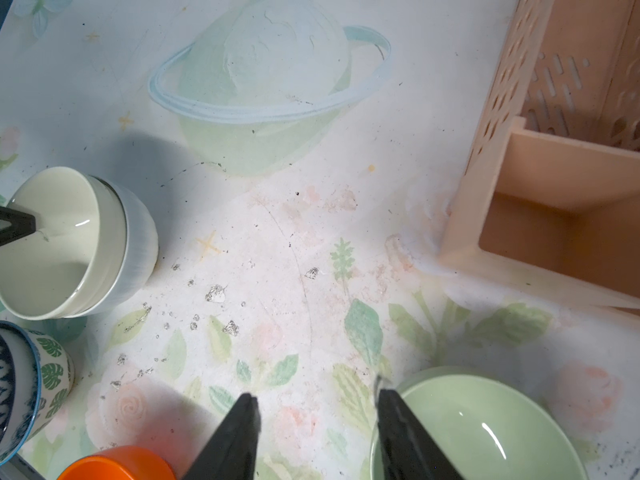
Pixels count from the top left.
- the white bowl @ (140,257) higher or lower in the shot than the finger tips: Higher
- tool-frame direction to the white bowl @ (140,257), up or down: Down
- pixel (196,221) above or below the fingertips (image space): Above
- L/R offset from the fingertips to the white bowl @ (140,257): Left by 6 inches
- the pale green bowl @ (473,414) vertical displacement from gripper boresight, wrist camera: Down by 5 inches
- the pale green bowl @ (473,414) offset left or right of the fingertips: Right by 5 inches
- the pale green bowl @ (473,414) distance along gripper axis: 3 inches
